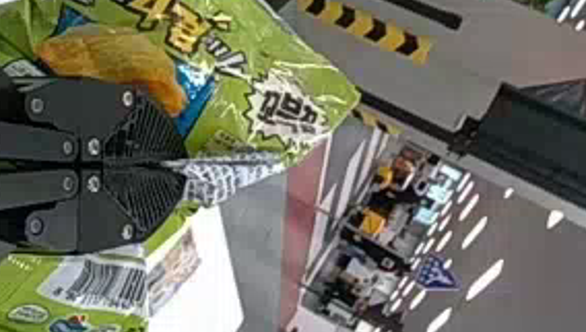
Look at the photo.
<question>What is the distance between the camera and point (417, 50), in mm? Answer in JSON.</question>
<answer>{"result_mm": 2482}</answer>
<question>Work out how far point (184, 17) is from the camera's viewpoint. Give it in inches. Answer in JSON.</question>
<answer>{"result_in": 9.6}</answer>
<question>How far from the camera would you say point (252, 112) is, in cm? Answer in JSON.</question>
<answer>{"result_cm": 26.2}</answer>
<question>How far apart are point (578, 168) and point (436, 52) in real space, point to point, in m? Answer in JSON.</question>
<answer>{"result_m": 1.180}</answer>
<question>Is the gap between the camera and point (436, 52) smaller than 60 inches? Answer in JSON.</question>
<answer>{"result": false}</answer>
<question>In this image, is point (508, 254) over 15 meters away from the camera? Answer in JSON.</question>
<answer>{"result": false}</answer>
